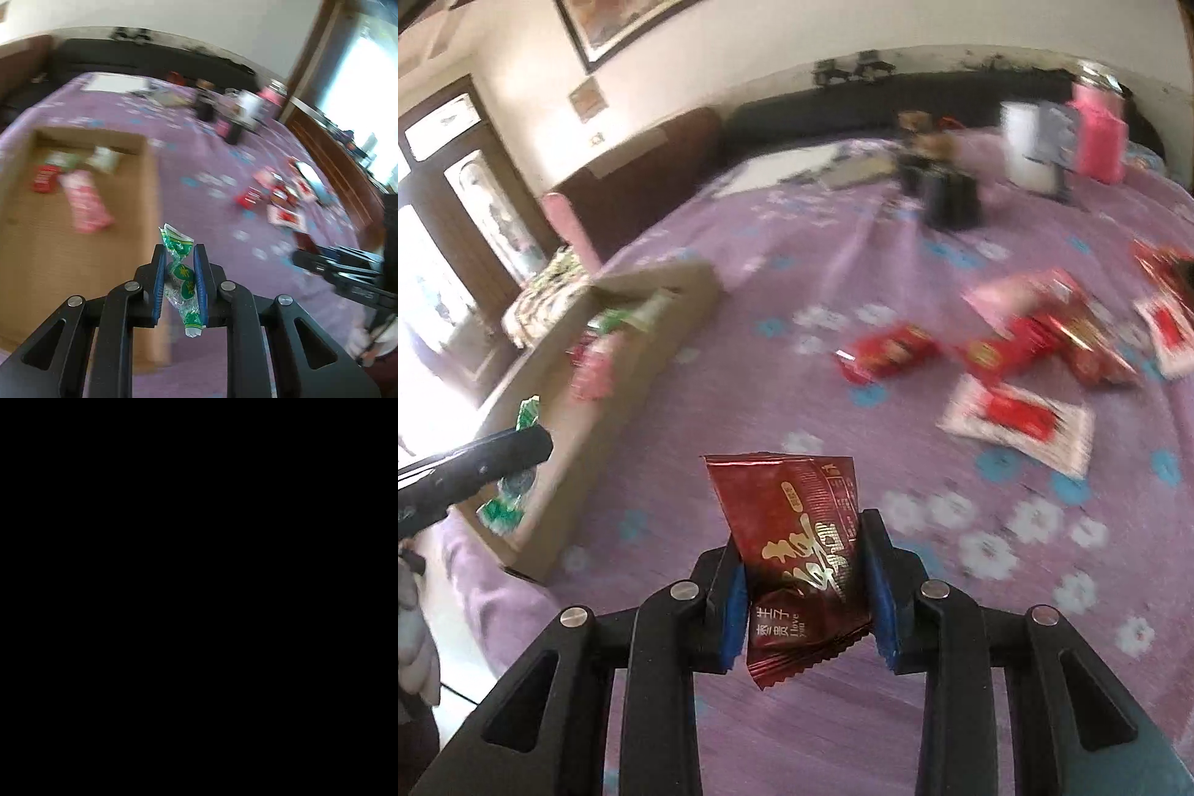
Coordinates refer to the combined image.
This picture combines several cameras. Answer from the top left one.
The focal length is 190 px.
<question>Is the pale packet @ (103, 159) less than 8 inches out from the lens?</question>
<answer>no</answer>
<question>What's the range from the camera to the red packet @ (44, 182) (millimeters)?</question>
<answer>about 179 millimeters</answer>
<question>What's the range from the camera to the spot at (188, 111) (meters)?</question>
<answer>about 0.497 meters</answer>
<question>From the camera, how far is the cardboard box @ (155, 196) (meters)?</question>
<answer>about 0.204 meters</answer>
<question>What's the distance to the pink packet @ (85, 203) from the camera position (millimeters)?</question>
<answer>about 182 millimeters</answer>
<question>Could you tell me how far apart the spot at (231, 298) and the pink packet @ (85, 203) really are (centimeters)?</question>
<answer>about 18.2 centimeters</answer>
